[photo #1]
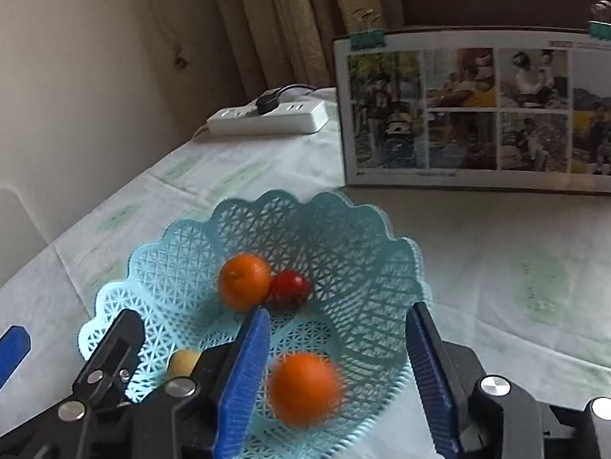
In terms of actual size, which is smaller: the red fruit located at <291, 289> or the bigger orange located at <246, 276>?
the red fruit
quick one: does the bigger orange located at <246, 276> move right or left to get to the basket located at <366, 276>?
right
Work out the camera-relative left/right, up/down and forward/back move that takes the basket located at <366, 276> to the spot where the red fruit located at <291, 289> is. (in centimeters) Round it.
left: 5cm, down: 1cm, forward: 1cm
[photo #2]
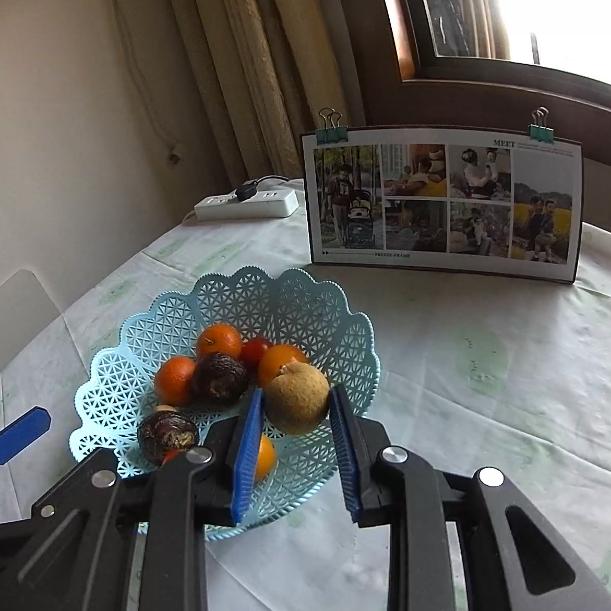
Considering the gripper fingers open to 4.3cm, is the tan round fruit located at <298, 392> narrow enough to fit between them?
yep
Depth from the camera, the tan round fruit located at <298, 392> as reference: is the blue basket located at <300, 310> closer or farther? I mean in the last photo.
farther
